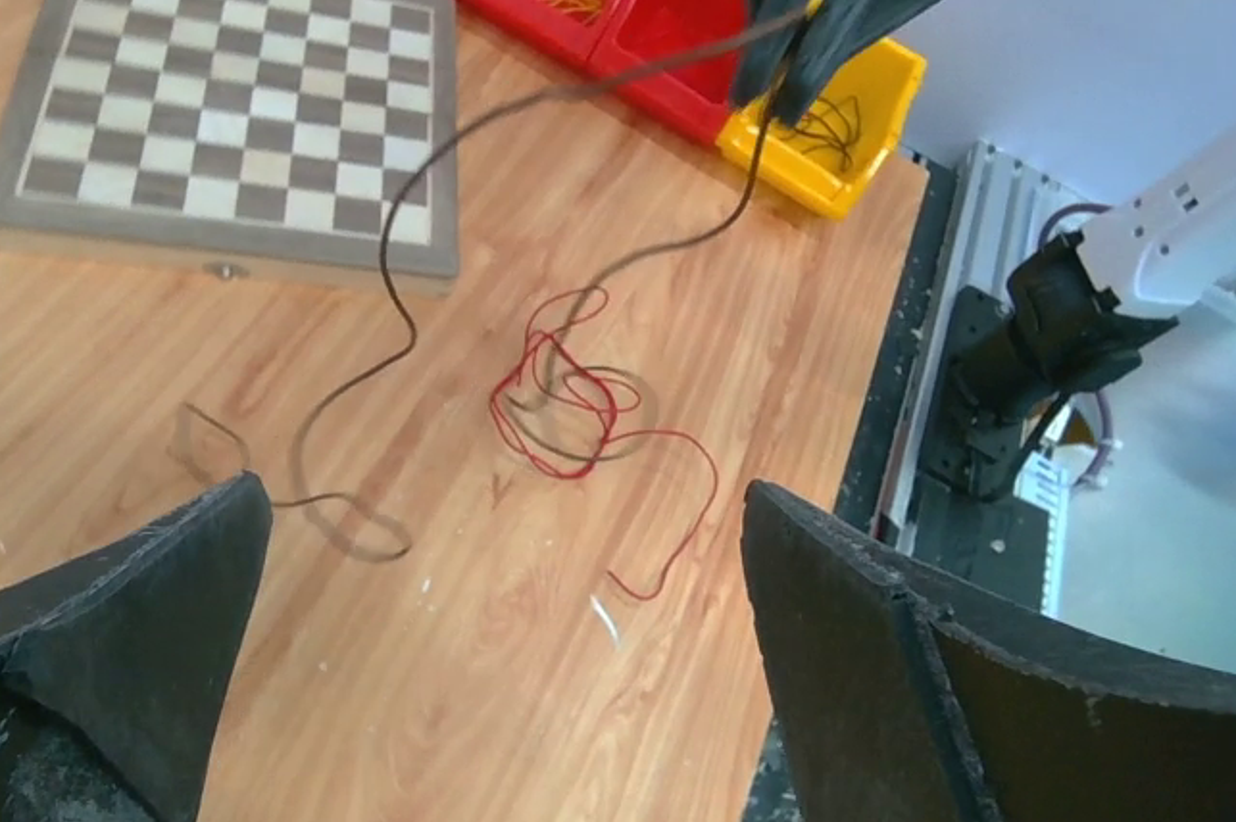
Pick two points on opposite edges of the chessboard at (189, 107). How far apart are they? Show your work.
Actual span ≈ 28.0 cm
Opposite edges: (15, 85), (443, 139)
Span in pixels = sqrt((443 - 15)^2 + (139 - 85)^2) = 431 px
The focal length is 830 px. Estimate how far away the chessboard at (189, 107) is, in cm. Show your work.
Depth = focal length * actual span / span in pixels = 830 * 28.0 / 431 = 53.9 cm
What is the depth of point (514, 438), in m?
0.525
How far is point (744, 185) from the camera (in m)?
0.694
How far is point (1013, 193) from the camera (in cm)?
78.3
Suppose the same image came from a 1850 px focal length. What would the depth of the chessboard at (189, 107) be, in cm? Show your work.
Depth = focal length * actual span / span in pixels = 1850 * 28.0 / 431 = 120.2 cm
